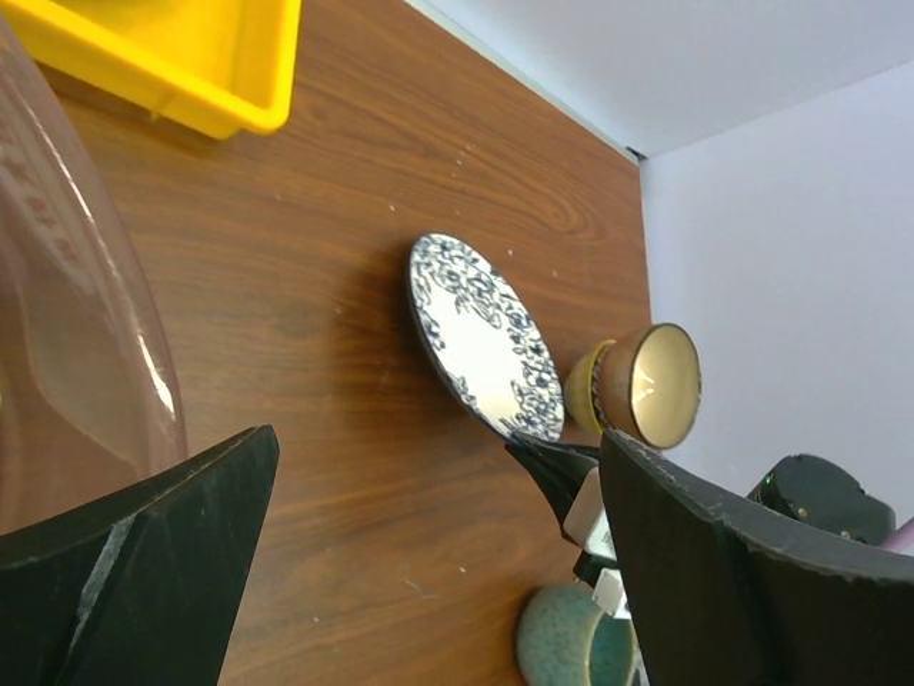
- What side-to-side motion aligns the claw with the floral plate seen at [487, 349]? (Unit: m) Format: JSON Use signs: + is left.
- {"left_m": -0.030}
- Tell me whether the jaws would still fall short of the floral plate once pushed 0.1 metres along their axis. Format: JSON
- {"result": true}
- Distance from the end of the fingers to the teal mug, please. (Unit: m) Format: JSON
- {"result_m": 0.427}
